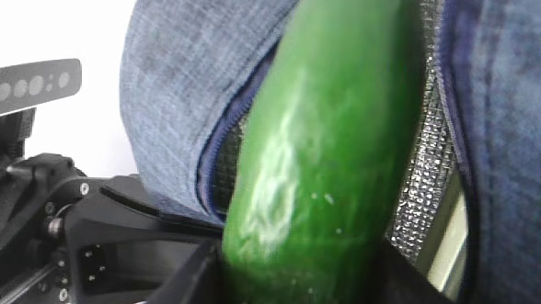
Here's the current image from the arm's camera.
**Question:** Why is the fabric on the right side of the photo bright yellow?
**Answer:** It isn't yellow; it's blue.

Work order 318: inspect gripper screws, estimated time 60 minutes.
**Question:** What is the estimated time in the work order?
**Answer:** The estimated time is 60 minutes.

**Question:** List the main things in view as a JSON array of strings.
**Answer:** ["shiny green object", "blue denim-like fabric", "black gripper parts", "grey strip with round holes", "textured grey surface"]

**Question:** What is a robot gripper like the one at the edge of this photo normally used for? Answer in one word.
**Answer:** Grasping

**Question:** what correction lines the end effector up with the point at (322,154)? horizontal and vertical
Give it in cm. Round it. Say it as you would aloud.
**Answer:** one centimetre right, four centimetres up

